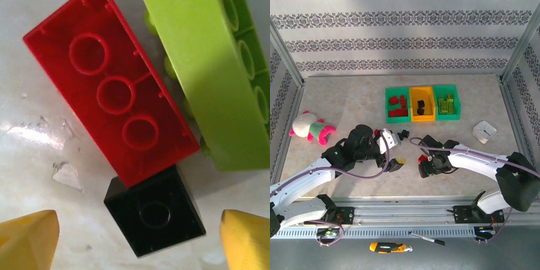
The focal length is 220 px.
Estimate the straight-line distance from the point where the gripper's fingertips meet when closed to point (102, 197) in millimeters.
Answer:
29

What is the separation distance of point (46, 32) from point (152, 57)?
0.136 feet

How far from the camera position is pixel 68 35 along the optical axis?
78mm

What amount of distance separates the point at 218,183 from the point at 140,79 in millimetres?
66

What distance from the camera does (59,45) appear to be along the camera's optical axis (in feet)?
0.25

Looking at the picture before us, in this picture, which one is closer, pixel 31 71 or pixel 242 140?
pixel 242 140

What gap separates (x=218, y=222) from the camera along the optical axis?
0.372 feet

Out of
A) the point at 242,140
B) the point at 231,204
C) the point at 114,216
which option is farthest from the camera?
the point at 231,204

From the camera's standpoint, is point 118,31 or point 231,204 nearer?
point 118,31

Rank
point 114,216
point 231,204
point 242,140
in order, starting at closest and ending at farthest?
point 242,140 < point 114,216 < point 231,204

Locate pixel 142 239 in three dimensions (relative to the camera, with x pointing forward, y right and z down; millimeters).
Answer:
(91, 3, 44)

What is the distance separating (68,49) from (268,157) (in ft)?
0.25

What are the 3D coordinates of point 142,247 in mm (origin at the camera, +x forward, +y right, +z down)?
(92, 3, 47)

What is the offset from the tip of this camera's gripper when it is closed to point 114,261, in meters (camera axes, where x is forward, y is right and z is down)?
(0.033, -0.014, 0.036)

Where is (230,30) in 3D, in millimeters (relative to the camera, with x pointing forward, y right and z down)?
(59, 26, -28)

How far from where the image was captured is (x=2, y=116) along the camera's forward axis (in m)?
0.10

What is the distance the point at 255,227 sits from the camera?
0.236 feet

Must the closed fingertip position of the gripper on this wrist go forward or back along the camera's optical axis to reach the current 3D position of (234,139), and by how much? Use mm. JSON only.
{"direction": "back", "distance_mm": 23}

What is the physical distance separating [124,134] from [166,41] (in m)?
0.03

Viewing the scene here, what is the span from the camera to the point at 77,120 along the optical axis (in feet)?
0.34

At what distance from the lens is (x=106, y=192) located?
0.11 m

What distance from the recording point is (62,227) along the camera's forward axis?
4.77 inches

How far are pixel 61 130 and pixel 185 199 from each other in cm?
6.4

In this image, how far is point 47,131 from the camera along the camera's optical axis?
0.346 ft

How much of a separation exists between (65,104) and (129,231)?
62 mm

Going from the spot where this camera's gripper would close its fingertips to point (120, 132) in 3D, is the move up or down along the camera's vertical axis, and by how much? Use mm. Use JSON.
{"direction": "up", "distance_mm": 37}

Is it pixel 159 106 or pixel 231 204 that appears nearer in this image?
pixel 159 106
